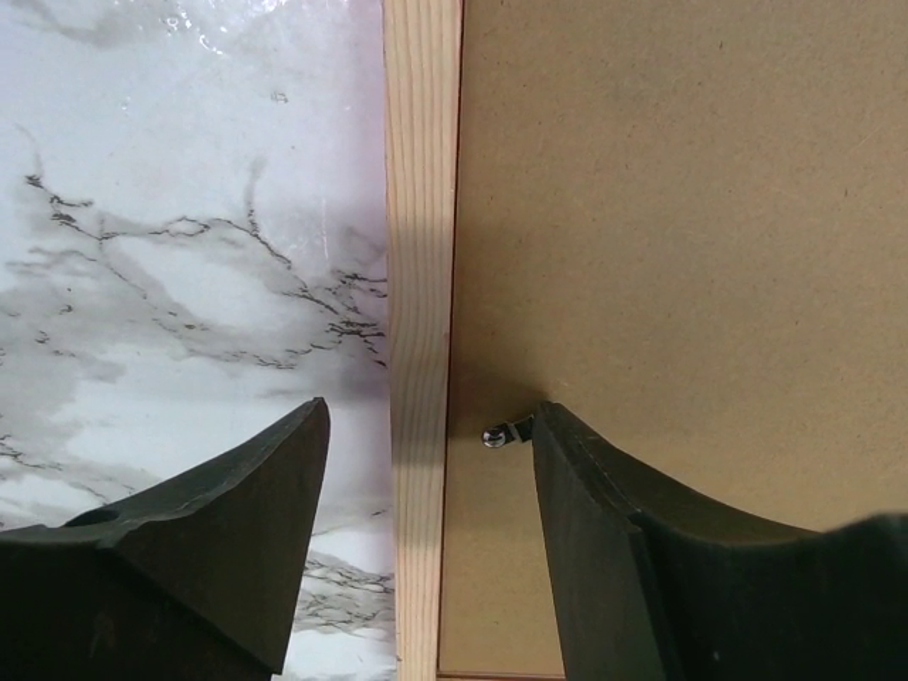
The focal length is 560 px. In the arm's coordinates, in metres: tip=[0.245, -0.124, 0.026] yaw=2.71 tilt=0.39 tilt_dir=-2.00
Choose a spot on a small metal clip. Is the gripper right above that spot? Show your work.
Small metal clip: at (518, 432)
Going straight down, the gripper lands at: (434, 413)
Gap right in the image ≈ 0.024 m
Gap up in the image ≈ -0.010 m
Image right, in the arm's axes = (cos(yaw), sin(yaw)) = (cos(2.71), sin(2.71)) = (-0.908, 0.418)
Image up, in the arm's axes = (-sin(yaw), cos(yaw)) = (-0.418, -0.908)
Move = gap right × image right + gap up × image up = 0.024 × (-0.908, 0.418) + (-0.010) × (-0.418, -0.908) = (-0.018, 0.019) m
Goal = tip + move = (0.245, -0.124) + (-0.018, 0.019) = (0.227, -0.105) m
Distance to move = √((-0.018)² + 0.019²) = 0.026 m
Lined up (within 0.02 m)? 0.026 ≥ 0.02, so no
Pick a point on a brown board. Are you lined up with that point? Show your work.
Brown board: at (683, 233)
Going straight down, the gripper lands at: (434, 413)
Gap right in the image ≈ 0.060 m
Gap up in the image ≈ 0.049 m
Image right, in the arm's axes = (cos(yaw), sin(yaw)) = (cos(2.71), sin(2.71)) = (-0.908, 0.418)
Image up, in the arm's axes = (-sin(yaw), cos(yaw)) = (-0.418, -0.908)
Move = gap right × image right + gap up × image up = 0.060 × (-0.908, 0.418) + 0.049 × (-0.418, -0.908) = (-0.075, -0.019) m
Goal = tip + move = (0.245, -0.124) + (-0.075, -0.019) = (0.170, -0.143) m
Distance to move = √((-0.075)² + (-0.019)²) = 0.077 m
Lined up (within 0.02 m)? 0.077 ≥ 0.02, so no
